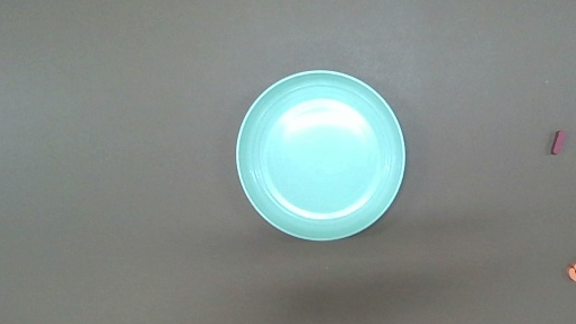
[request] Before the grasp: does the green plate at pixel x=321, y=147 fit within a 80 millimetres grip aperture?
[reply] no
